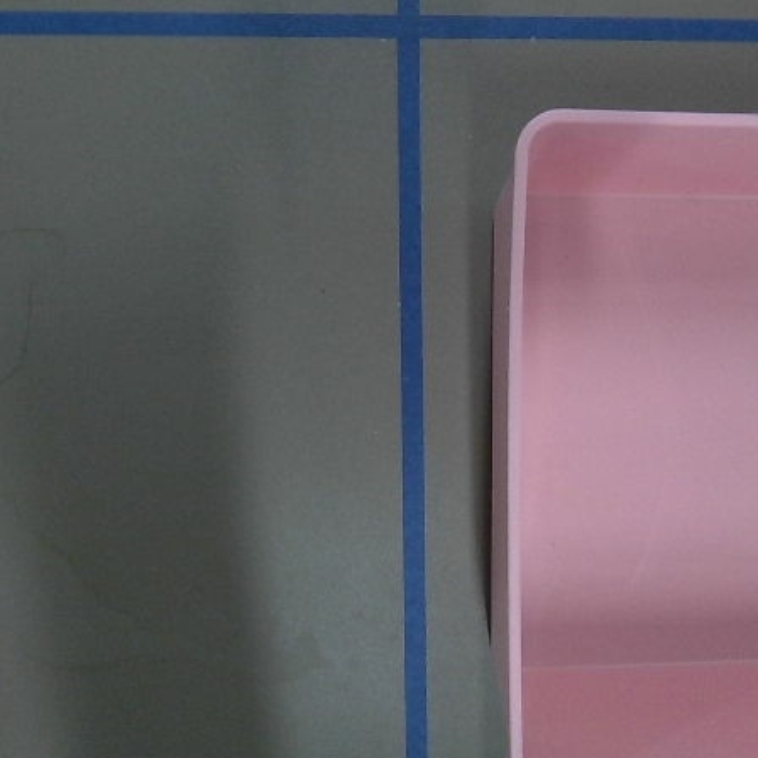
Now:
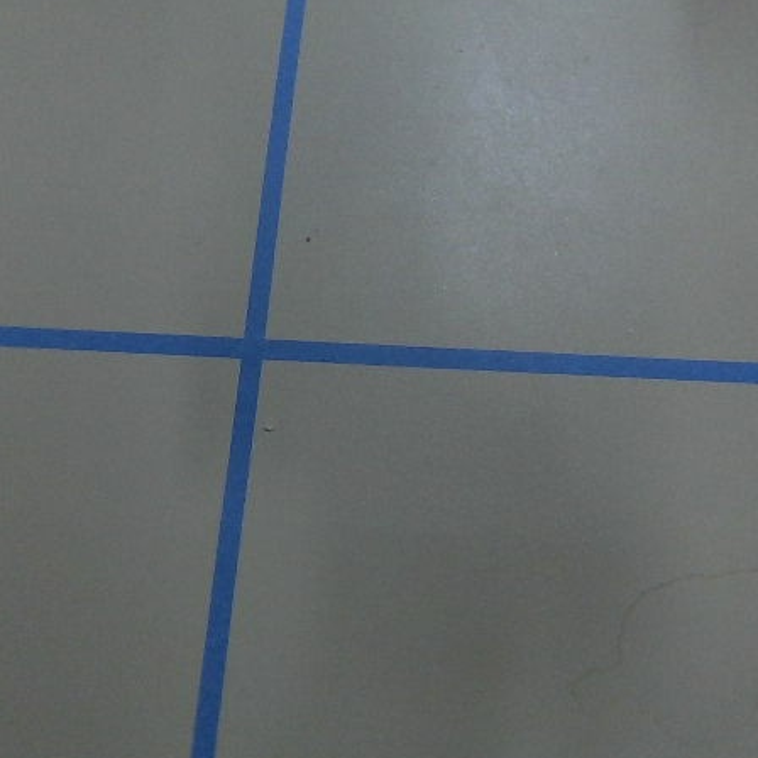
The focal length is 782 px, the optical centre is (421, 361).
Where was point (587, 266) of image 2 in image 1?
out of view
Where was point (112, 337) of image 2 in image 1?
out of view
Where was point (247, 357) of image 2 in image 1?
out of view
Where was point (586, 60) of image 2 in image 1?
out of view
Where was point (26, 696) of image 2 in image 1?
out of view
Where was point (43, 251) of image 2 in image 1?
out of view
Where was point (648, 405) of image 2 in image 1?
out of view
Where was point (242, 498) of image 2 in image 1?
out of view
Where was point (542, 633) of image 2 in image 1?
out of view
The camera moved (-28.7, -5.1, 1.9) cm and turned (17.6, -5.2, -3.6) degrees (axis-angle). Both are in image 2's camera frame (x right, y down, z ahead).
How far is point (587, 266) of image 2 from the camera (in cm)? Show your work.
Match in image 1: out of view, so can't triangulate
Depth ≈ 37.7 cm
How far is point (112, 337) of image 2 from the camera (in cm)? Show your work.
Match in image 1: out of view, so can't triangulate
Depth ≈ 37.2 cm
